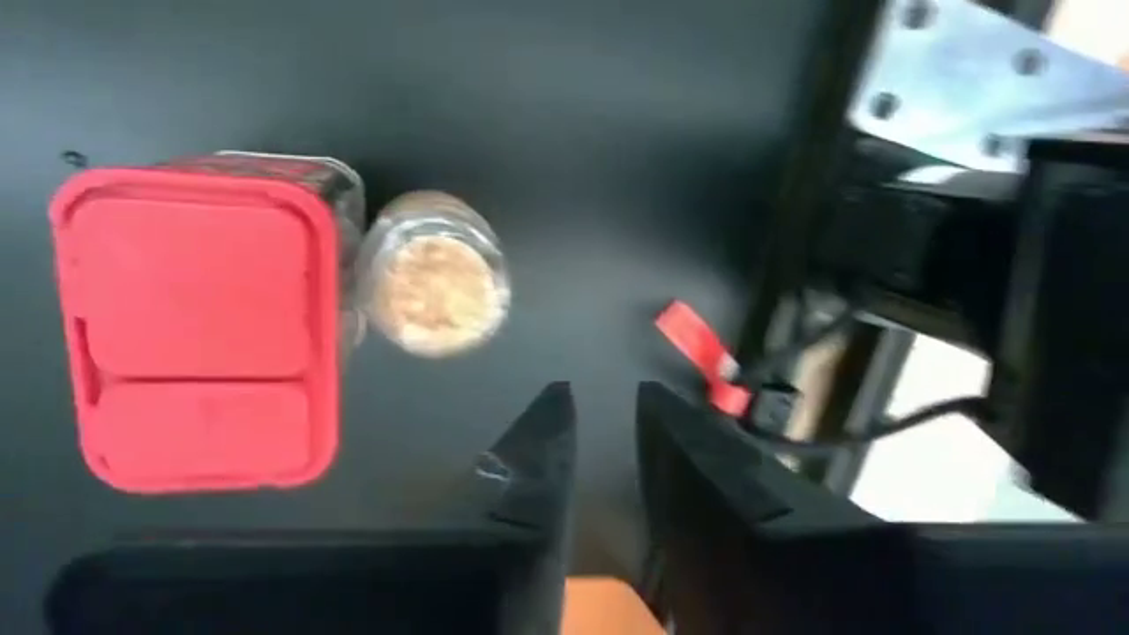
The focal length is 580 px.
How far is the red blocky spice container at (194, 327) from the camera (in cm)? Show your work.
Actual span ≈ 6.5 cm
Edge pixels: (191, 166), (203, 490)
Span in the image = √((203 − 191)² + (490 − 166)²) = 324 px
Depth = focal length × actual span ÷ span in the image = 580 × 6.5 ÷ 324 = 11.6 cm
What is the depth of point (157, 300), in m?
0.11
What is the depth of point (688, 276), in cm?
22.1
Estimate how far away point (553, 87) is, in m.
0.19
